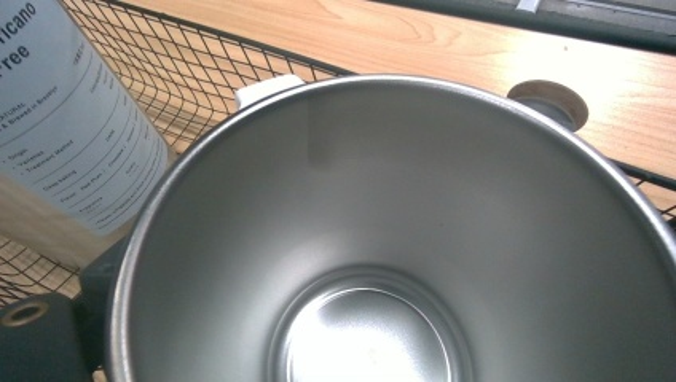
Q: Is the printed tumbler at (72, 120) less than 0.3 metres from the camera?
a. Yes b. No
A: a.
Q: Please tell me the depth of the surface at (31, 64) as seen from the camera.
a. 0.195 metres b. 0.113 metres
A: b.
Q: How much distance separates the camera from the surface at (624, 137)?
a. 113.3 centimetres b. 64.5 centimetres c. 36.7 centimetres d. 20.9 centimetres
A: d.
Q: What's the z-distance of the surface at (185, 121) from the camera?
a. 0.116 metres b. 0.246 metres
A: b.
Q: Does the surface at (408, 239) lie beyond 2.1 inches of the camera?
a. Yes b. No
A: a.
